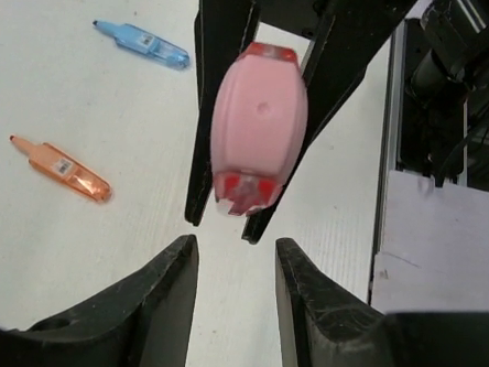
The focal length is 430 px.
For alignment with the orange highlighter located at (x=54, y=163), would you move the gripper left or right?
Options: right | left
left

How far away along the pointing direction is the orange highlighter located at (x=54, y=163) from the gripper fingertips?
Options: 0.352 m | 0.205 m
0.205 m

distance gripper fingertips→the pink highlighter located at (x=260, y=117)?
Options: 0.687 m | 0.176 m | 0.089 m | 0.348 m
0.089 m

The blue highlighter located at (x=132, y=39), left or right of the fingertips, and how much?
Options: 0.126 m left | 0.126 m right
0.126 m left

the depth at the blue highlighter located at (x=132, y=39)?
Options: 0.470 m | 1.028 m | 0.695 m | 0.318 m
0.470 m

